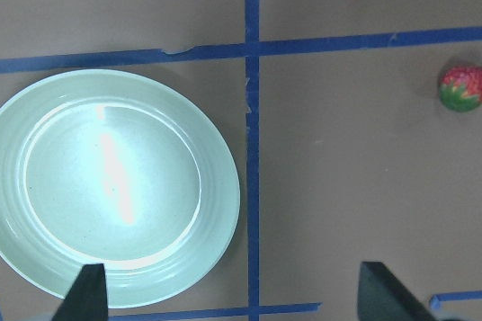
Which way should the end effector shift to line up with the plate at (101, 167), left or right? Left, as far as I can tell.
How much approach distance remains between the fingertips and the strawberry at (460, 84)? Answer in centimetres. Roughly 14.7 centimetres ahead of the tips.
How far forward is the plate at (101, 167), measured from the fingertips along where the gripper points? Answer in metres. The plate at (101, 167) is 0.167 metres ahead.
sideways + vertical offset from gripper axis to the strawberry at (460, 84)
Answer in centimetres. It's 16.2 centimetres to the right and 7.0 centimetres up in the gripper's frame.
